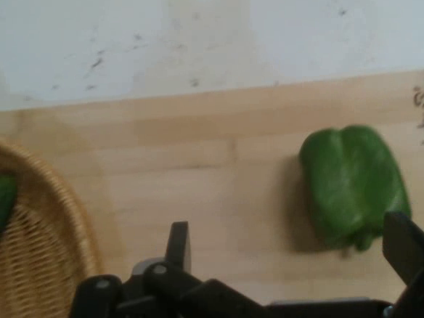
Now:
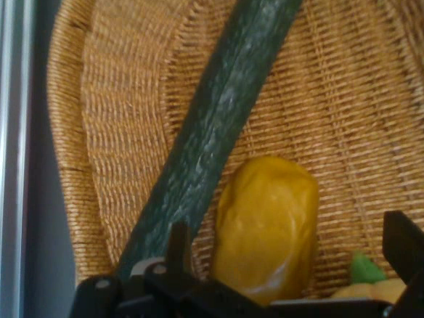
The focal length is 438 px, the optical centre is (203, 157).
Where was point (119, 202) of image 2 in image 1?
out of view
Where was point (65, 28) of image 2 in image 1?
out of view
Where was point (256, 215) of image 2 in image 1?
out of view
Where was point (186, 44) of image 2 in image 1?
out of view
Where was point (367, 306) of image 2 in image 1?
on the gripper
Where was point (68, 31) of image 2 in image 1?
out of view
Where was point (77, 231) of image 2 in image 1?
out of view
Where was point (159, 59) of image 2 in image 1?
out of view
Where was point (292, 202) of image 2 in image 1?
out of view
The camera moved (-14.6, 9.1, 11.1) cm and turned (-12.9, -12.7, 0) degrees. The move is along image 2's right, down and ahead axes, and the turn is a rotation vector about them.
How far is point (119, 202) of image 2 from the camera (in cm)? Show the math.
Same point in image 1: out of view, so can't triangulate
Depth ≈ 28.5 cm
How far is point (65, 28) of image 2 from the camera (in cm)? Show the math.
Same point in image 1: out of view, so can't triangulate
Depth ≈ 28.3 cm
